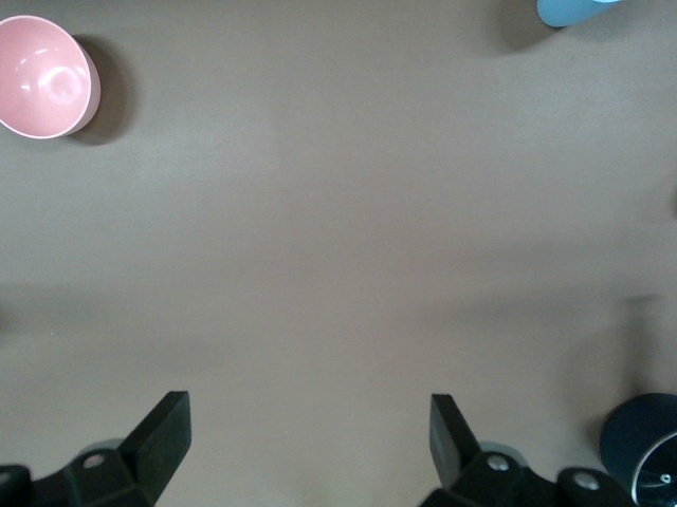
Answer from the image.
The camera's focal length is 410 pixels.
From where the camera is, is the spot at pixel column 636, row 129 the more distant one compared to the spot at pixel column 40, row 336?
No
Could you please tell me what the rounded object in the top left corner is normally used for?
Holding food
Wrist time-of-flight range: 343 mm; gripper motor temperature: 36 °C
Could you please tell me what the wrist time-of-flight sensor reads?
343 mm
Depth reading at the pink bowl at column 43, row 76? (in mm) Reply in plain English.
The distance from the camera to the pink bowl at column 43, row 76 is 520mm.
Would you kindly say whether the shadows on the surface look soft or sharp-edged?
Soft
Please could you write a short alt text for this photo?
A robot gripper's black fingers reach over a mostly empty grey surface with a few objects near the edges.
